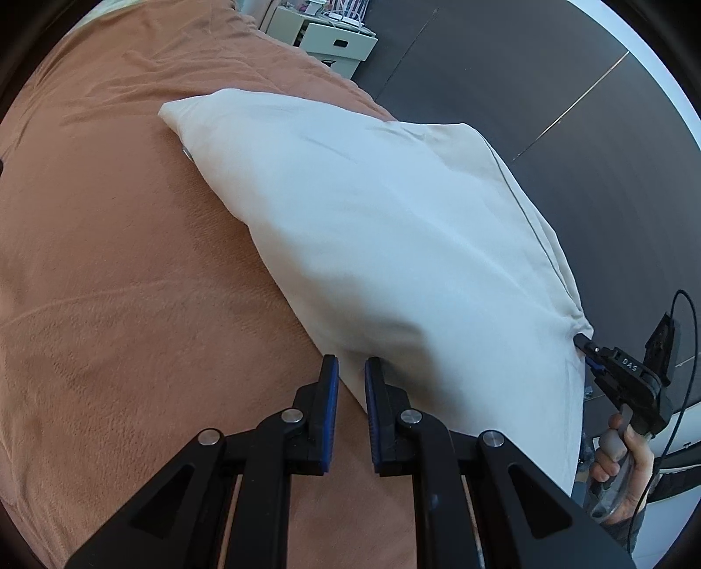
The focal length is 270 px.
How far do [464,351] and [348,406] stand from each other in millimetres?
74

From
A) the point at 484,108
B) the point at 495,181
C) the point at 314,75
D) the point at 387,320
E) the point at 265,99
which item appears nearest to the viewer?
the point at 387,320

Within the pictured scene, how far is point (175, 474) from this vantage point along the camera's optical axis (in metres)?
0.048

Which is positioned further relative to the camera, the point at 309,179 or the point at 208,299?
the point at 208,299

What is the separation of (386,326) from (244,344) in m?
0.084

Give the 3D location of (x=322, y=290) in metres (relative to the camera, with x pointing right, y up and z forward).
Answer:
(-0.012, 0.004, 0.121)

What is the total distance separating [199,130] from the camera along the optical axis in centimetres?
12.7

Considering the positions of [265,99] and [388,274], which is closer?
[388,274]

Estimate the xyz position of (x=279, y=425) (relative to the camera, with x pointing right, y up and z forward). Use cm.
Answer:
(-2.0, -3.7, 7.1)

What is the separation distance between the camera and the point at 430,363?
0.108m

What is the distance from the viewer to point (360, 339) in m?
0.121

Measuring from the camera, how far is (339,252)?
11.4 centimetres

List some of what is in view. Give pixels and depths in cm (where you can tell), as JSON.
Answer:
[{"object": "large cream garment", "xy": [394, 219]}, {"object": "orange bed cover", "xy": [131, 306], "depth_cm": 11.4}]

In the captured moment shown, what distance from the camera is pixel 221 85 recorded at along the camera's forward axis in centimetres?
21.7

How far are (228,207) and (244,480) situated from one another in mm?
135

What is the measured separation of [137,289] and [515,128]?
1162mm

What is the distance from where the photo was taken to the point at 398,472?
0.065 meters

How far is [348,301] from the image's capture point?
0.379 ft
